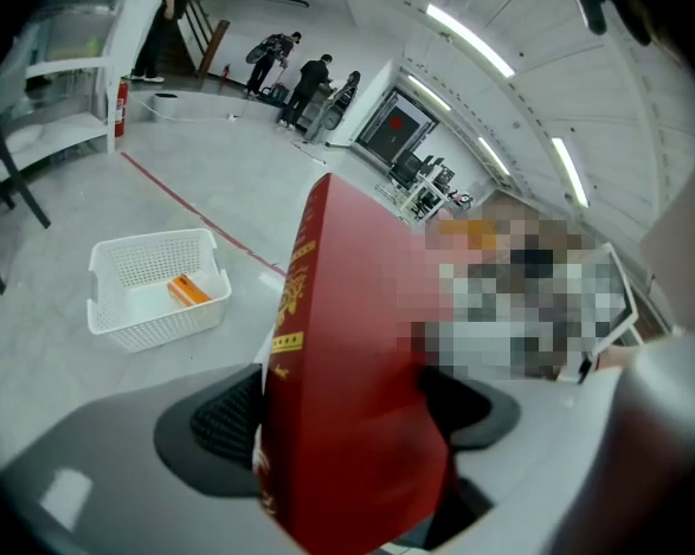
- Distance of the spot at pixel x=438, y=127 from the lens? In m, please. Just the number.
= 4.10
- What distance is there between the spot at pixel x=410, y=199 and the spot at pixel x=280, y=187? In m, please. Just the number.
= 2.46
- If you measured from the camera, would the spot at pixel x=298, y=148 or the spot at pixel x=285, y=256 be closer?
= spot at pixel x=285, y=256
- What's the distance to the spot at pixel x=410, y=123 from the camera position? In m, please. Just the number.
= 4.59
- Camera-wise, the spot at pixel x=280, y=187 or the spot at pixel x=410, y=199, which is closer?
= spot at pixel x=280, y=187
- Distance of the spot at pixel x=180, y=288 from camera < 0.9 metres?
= Yes
